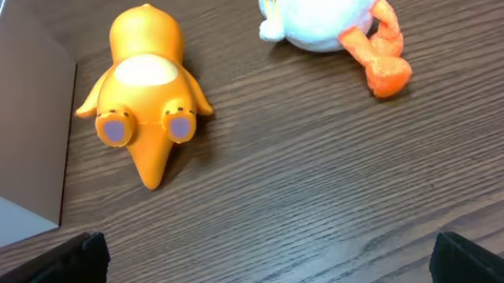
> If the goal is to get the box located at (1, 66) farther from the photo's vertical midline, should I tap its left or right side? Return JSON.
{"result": "right"}
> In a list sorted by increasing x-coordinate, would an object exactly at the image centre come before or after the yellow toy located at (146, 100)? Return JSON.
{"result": "after"}
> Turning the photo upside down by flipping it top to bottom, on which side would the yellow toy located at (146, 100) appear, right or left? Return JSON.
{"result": "left"}
